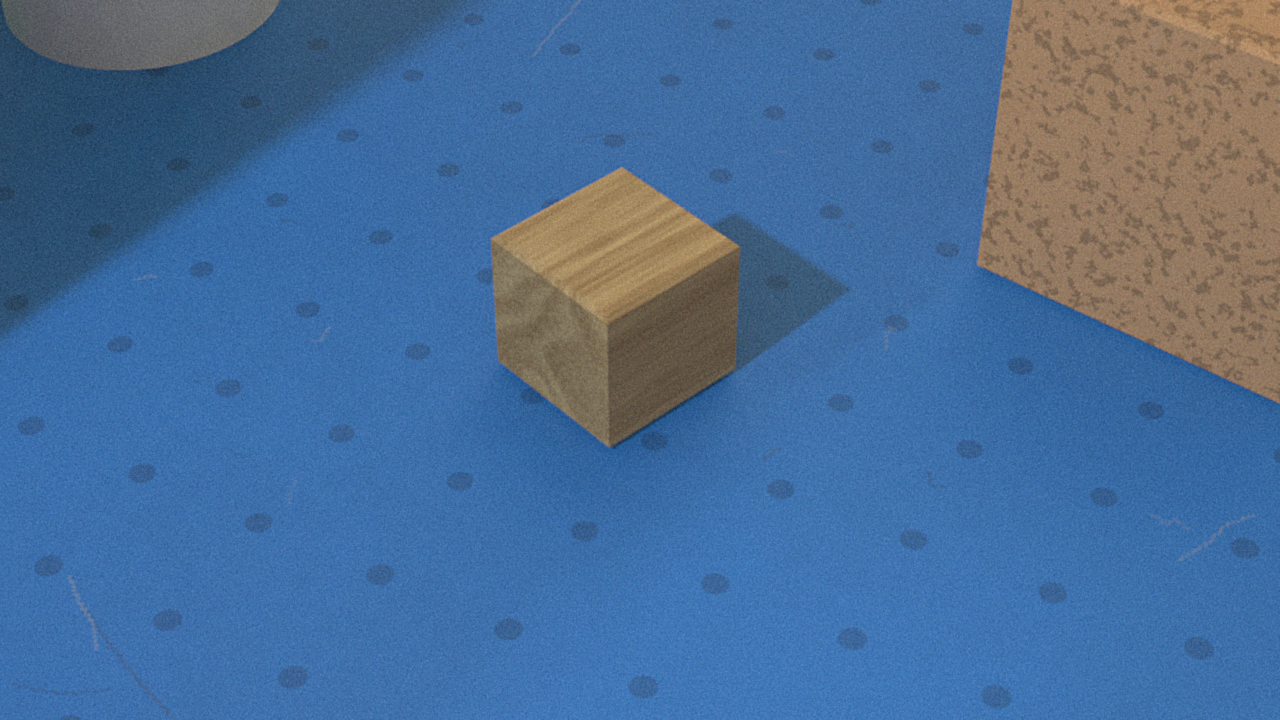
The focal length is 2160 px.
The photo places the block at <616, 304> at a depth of 302 mm.
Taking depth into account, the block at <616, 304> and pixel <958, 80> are 113 mm apart.
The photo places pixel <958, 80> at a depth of 387 mm.
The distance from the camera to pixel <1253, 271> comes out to 313 mm.
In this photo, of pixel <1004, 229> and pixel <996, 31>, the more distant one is pixel <996, 31>.
